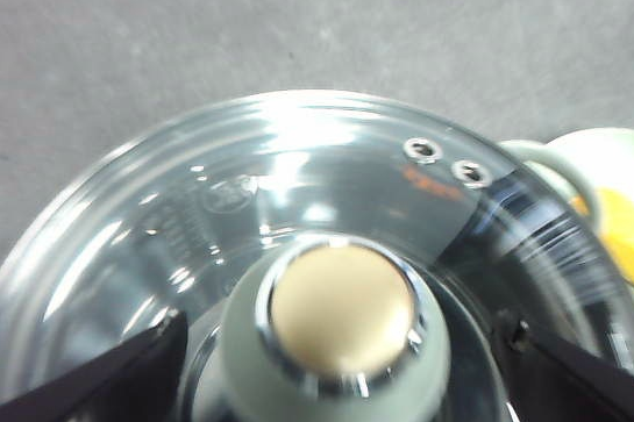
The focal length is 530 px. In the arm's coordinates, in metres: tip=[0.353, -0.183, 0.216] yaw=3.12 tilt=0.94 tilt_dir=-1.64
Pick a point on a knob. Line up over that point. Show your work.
Knob: pixel (340, 336)
Going straight down, the gripper lands at: (339, 340)
Offset right in the picture ≈ 0.000 m
Offset up in the picture ≈ 0.001 m
Picture right, in the arm's axes = (cos(yaw), sin(yaw)) = (cos(3.12), sin(3.12)) = (-1.000, 0.022)
Picture up, in the arm's axes = (-sin(yaw), cos(yaw)) = (-0.022, -1.000)
Move = offset right · picture right + offset up · picture up = 0.000 · (-1.000, 0.022) + 0.001 · (-0.022, -1.000) = (0.000, -0.001) m
Target = tip + move = (0.353, -0.183) + (0.000, -0.001) = (0.353, -0.184) m
Length of the move = √(0.000² + (-0.001)²) = 0.001 m
Lined up before moving (within 0.02 m)? 0.001 < 0.02, so yes
